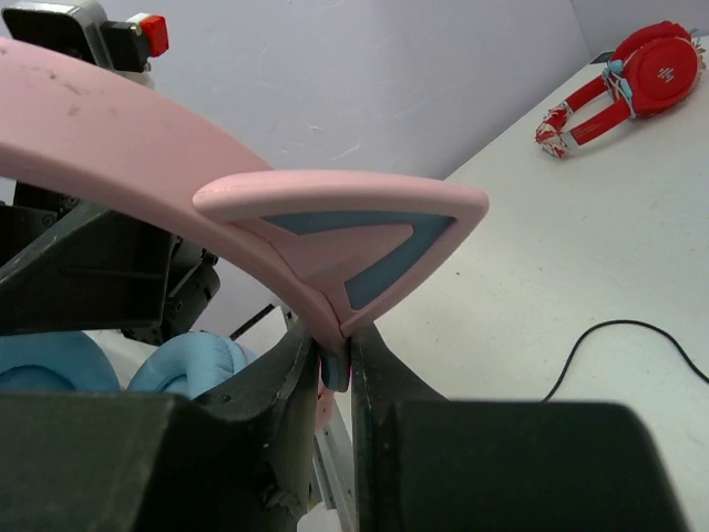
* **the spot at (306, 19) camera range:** 65 cm.
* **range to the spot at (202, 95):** 64 cm.
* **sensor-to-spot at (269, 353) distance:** 10 cm.
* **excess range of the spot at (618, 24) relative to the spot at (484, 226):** 13 cm.
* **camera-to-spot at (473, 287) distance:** 50 cm.
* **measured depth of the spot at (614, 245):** 42 cm.
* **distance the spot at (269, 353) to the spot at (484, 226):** 52 cm.
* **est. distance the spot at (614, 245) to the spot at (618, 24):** 51 cm.
